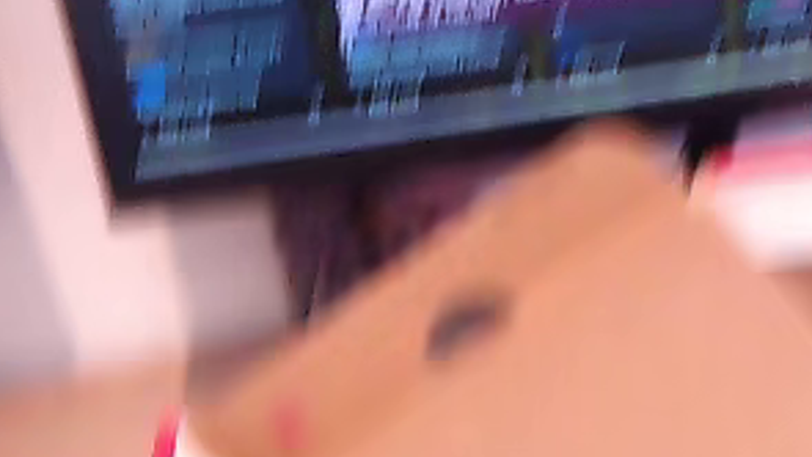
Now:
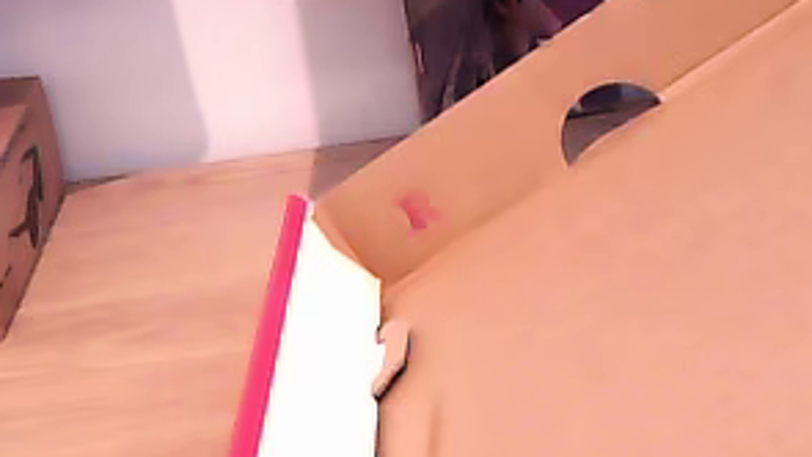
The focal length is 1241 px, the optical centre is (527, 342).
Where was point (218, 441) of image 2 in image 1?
out of view
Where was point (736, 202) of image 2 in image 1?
[585, 443]
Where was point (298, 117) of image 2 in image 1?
[167, 325]
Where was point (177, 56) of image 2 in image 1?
[40, 277]
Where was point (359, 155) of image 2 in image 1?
[228, 360]
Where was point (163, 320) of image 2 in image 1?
out of view
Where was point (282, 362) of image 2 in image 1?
out of view
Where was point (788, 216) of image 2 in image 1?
out of view
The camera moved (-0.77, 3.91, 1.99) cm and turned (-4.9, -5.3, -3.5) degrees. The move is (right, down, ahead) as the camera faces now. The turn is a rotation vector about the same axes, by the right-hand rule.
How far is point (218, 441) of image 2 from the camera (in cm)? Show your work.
Match in image 1: out of view, so can't triangulate
Estimated depth ≈ 40.0 cm
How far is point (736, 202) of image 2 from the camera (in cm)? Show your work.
Match in image 1: (585, 443)
Lens distortion: small
Without the rotation = (585, 443) rotated by (4.9, 5.3, 3.5) degrees = (697, 344)
Parallax in y = 344 − 202 = 142 px
Pixels from centre = 344 − 342 = 2 px
Depth = (focal length × move down − pixels from centre × move ahead) / parallax = (1241 × 3.91 − 2 × 1.99) / 142 = (4852.31 − 3.98) / 142 = 4848.33 / 142 = 34.1 cm
